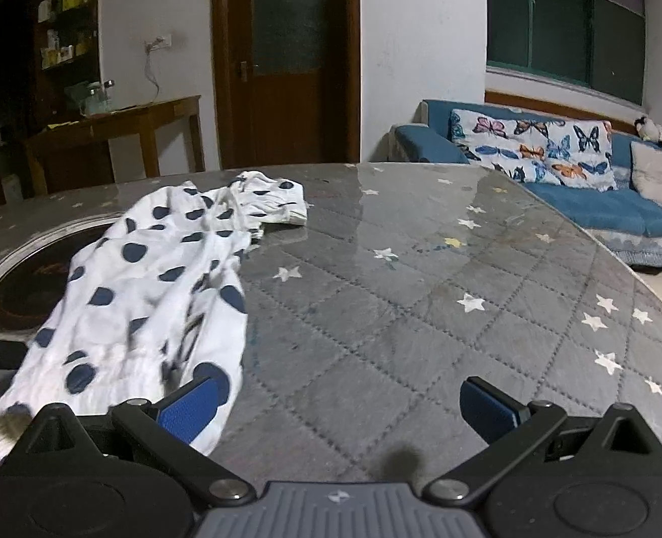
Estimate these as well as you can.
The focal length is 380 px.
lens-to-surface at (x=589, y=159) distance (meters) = 1.84
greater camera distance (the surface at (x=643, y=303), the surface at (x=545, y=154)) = surface at (x=545, y=154)
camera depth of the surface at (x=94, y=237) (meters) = 0.40
